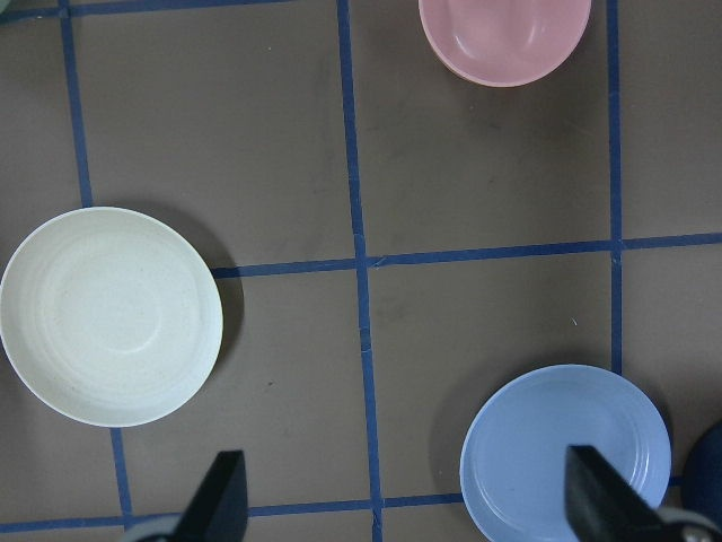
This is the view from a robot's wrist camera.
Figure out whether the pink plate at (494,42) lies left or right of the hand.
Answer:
I'd say right.
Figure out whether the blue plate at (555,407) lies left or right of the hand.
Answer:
I'd say right.
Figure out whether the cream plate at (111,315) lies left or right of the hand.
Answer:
I'd say left.
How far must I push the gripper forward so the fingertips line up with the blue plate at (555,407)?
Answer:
33.5 centimetres or so.
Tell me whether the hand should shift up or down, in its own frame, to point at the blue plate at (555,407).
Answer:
The gripper should go down.
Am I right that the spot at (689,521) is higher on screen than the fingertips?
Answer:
No.
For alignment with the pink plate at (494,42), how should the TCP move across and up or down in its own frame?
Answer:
It's 10.2 centimetres right and 23.1 centimetres up.
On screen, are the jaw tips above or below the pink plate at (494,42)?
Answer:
The jaw tips appear below the pink plate at (494,42) in the image.
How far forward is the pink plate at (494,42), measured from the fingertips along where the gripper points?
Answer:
Looks like 32.0 centimetres.
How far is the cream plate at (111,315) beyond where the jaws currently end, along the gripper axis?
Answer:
Approximately 32.8 centimetres.
